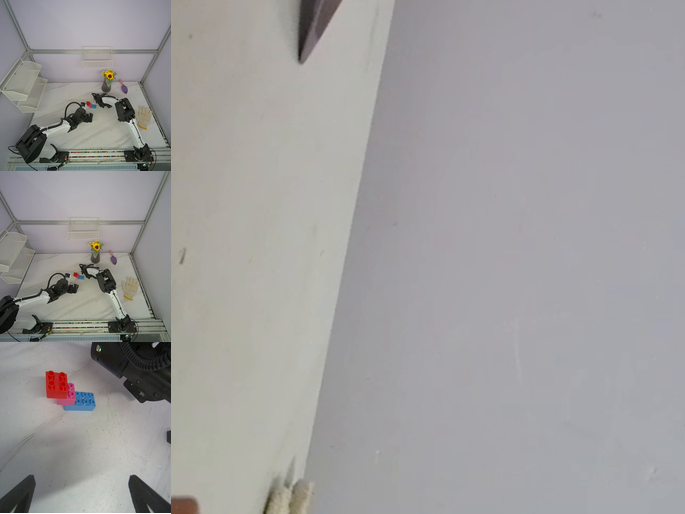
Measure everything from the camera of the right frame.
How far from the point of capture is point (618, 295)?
49.6 cm

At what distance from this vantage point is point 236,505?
0.847 feet

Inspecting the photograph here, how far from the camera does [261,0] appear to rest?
0.18 metres

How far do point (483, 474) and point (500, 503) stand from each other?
0.063 ft

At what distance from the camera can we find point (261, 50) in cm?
19.0

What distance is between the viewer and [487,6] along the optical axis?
50.5cm

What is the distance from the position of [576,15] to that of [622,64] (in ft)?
0.13

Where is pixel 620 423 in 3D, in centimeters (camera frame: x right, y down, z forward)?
(10.4, 9.3, 49.3)

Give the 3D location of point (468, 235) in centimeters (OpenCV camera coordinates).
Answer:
(2.0, -1.3, 49.9)

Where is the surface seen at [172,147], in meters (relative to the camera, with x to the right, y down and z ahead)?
(-0.051, -0.021, 0.140)

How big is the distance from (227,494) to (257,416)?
0.03m

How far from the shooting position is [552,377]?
49.4cm

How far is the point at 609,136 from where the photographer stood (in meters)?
0.50

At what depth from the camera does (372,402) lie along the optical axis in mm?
494

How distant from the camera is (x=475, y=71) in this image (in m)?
0.50
